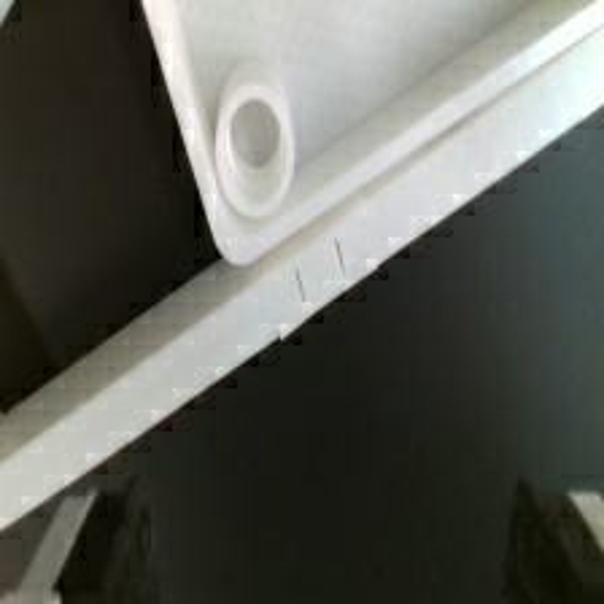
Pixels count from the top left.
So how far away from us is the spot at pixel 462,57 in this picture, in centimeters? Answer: 18.2 centimeters
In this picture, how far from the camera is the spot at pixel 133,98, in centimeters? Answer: 17.7 centimeters
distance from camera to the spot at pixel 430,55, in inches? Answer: 7.3 inches
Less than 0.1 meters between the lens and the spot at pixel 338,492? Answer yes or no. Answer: no
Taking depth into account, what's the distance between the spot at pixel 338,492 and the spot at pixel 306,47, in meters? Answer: 0.137 meters
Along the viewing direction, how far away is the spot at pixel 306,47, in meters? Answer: 0.177 meters
